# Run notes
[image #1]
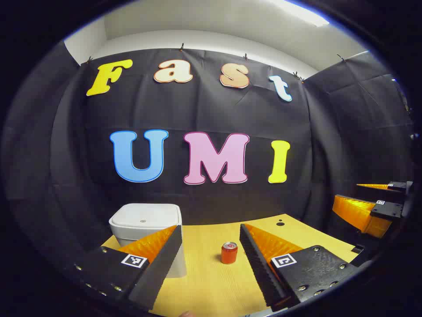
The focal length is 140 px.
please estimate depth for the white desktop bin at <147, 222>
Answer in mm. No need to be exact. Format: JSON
{"estimate_mm": 307}

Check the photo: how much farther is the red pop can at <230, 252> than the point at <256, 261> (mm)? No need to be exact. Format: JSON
{"estimate_mm": 329}

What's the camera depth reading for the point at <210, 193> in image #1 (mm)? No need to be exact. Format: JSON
{"estimate_mm": 749}

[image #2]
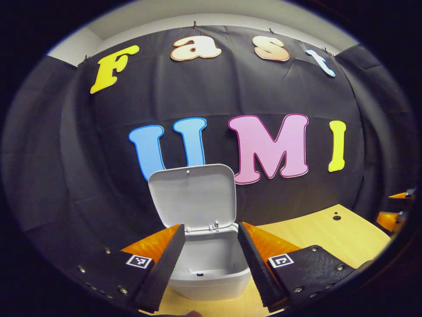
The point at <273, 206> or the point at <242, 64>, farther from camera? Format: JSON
{"estimate": "point at <273, 206>"}

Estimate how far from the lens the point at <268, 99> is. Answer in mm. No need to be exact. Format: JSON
{"estimate_mm": 505}

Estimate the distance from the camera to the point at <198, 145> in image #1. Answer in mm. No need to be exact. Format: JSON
{"estimate_mm": 733}

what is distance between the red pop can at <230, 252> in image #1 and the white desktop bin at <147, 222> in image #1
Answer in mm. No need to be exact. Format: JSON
{"estimate_mm": 331}

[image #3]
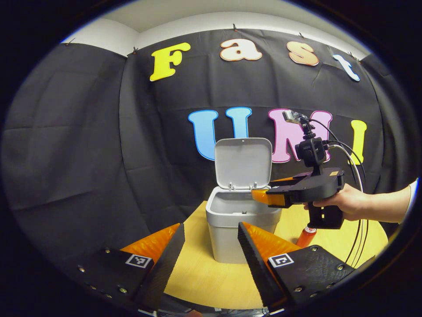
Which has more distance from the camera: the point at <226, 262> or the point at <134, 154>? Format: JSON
{"estimate": "point at <134, 154>"}

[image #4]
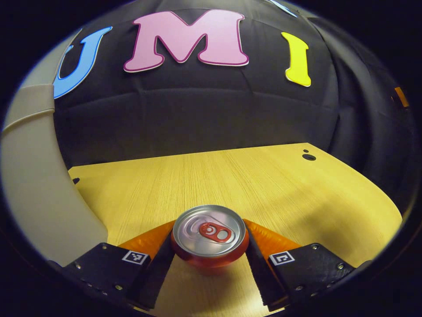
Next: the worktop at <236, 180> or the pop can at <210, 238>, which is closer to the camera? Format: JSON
{"estimate": "pop can"}

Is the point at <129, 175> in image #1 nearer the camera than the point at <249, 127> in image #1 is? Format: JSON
{"estimate": true}

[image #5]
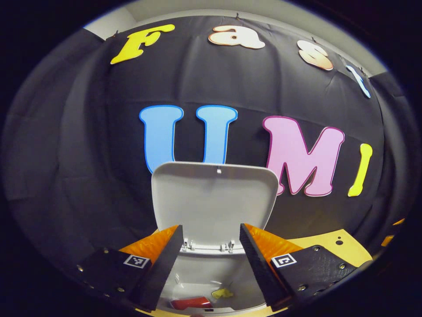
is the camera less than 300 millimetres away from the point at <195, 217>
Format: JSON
{"estimate": true}

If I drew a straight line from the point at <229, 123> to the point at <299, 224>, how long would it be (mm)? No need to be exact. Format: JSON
{"estimate_mm": 579}

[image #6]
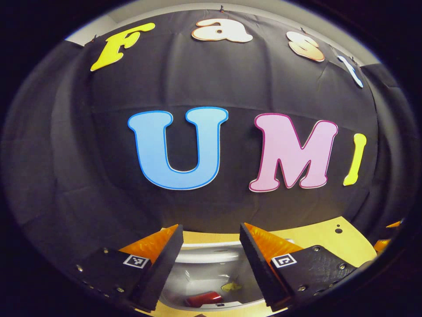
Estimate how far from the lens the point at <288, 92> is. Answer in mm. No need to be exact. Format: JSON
{"estimate_mm": 390}

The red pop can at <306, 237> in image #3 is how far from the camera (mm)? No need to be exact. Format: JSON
{"estimate_mm": 355}

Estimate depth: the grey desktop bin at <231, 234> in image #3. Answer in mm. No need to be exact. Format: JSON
{"estimate_mm": 330}

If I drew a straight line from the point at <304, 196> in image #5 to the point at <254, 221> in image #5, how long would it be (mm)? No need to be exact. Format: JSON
{"estimate_mm": 369}

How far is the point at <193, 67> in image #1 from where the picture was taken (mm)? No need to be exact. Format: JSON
{"estimate_mm": 732}

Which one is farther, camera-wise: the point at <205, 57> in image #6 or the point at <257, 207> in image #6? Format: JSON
{"estimate": "point at <257, 207> in image #6"}

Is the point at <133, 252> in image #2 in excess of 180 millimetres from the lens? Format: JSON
{"estimate": false}

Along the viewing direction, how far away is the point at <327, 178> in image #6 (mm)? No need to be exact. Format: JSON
{"estimate_mm": 444}

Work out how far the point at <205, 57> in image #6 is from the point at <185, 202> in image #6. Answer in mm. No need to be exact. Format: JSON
{"estimate_mm": 617}

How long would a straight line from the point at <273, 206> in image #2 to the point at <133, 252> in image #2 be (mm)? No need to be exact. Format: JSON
{"estimate_mm": 674}

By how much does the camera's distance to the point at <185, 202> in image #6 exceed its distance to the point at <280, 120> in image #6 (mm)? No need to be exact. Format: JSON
{"estimate_mm": 101}

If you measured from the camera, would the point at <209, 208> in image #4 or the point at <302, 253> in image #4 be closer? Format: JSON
{"estimate": "point at <302, 253> in image #4"}

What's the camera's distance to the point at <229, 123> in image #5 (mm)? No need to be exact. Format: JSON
{"estimate_mm": 438}

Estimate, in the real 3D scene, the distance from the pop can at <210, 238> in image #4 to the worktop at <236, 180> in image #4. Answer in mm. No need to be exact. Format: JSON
{"estimate_mm": 265}

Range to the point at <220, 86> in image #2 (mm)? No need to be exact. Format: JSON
{"estimate_mm": 511}

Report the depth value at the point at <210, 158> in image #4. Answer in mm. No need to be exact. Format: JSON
{"estimate_mm": 465}

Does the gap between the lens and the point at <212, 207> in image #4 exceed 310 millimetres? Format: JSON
{"estimate": false}

